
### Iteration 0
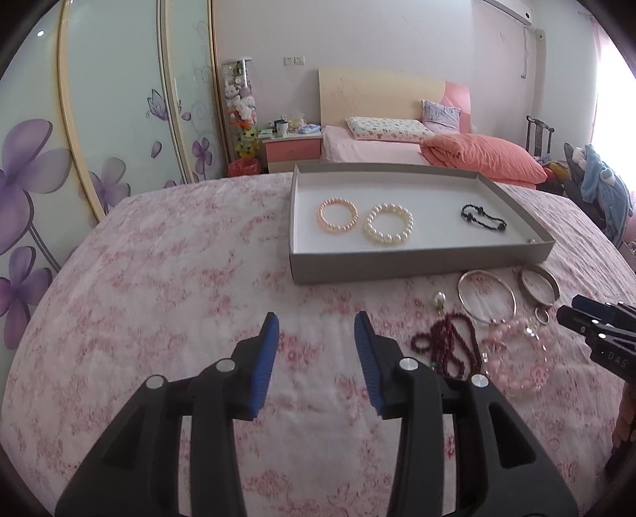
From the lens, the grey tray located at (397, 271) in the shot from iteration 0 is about 20.8 cm away.

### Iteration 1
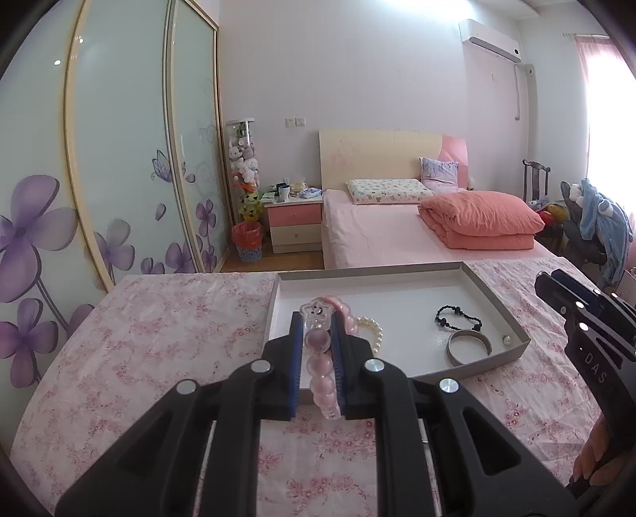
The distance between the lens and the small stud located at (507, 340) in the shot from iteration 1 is 24.6 cm.
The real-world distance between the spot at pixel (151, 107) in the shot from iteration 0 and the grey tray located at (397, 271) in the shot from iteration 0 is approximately 141.2 cm.
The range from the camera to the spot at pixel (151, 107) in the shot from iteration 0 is 88.0 cm.
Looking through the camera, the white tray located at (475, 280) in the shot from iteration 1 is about 35.0 cm away.
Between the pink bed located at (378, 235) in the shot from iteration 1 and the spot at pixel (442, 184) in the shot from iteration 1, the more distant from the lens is the spot at pixel (442, 184) in the shot from iteration 1.
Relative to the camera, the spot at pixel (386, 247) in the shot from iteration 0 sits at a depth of 24.7 cm.
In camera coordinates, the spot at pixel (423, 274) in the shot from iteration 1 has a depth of 39.2 cm.
